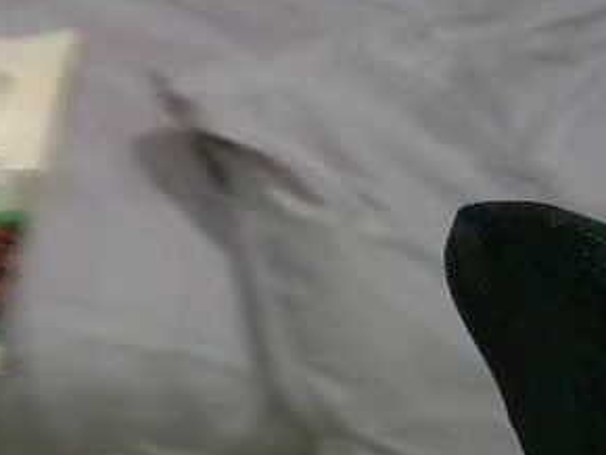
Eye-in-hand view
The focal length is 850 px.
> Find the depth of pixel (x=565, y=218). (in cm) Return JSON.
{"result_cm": 9}
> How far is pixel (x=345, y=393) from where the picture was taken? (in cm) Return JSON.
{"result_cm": 38}
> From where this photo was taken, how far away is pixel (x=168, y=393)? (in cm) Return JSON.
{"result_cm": 41}
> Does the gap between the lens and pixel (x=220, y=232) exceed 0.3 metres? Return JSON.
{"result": true}
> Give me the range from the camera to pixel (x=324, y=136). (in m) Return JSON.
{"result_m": 0.41}
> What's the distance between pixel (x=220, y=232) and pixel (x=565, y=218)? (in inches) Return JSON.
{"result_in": 14}
